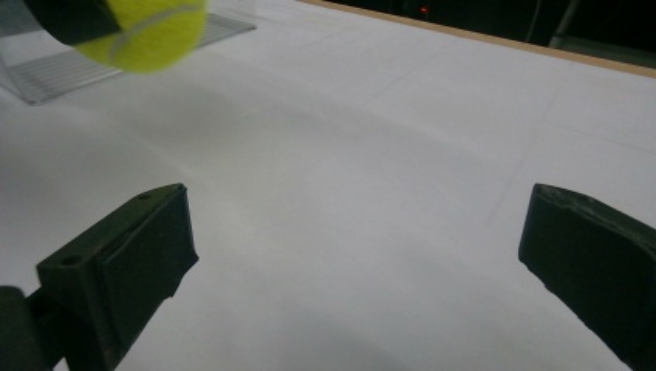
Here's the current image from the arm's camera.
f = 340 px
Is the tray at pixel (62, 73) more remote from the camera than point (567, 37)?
No

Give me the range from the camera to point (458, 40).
Approximately 15.1 inches

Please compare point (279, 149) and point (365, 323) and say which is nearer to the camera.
Point (365, 323)

